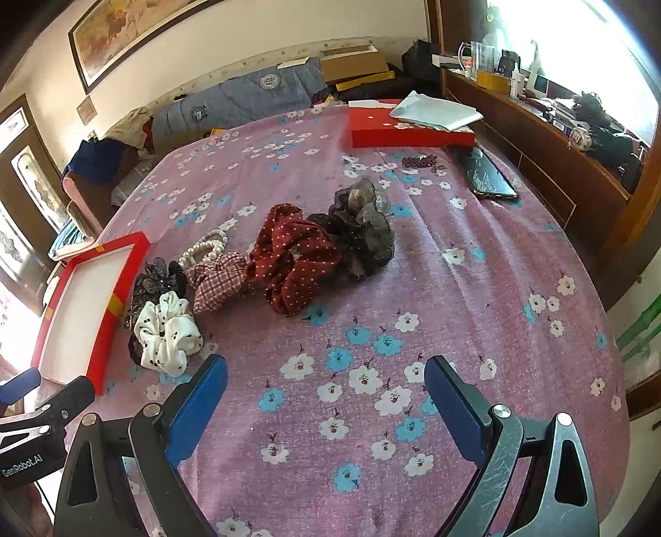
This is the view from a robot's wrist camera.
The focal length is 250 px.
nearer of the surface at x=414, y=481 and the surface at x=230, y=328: surface at x=414, y=481
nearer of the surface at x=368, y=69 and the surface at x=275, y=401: surface at x=275, y=401
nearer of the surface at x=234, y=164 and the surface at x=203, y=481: surface at x=203, y=481
